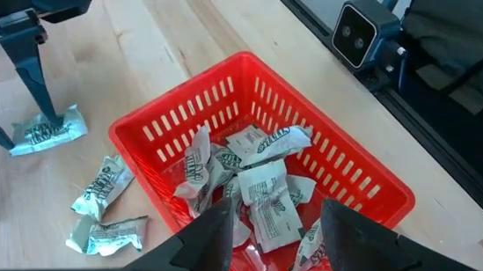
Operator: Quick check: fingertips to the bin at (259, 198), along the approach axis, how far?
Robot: 7.0 cm
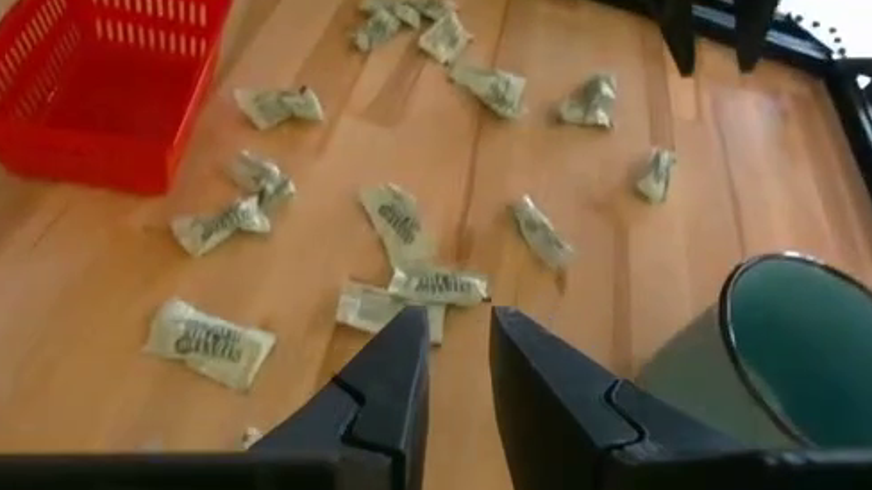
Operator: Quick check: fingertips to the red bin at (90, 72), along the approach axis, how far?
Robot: 30.6 cm
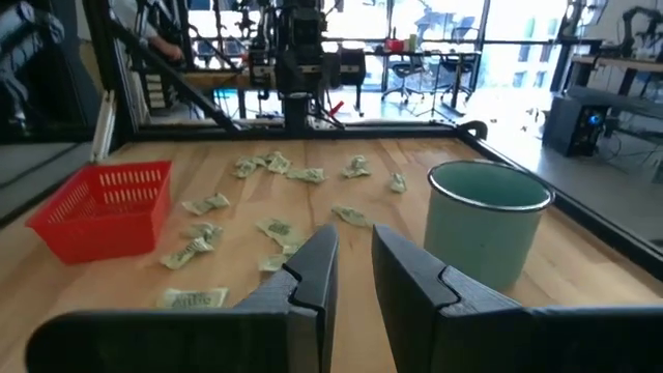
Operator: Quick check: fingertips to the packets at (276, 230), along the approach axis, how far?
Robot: 26.6 cm
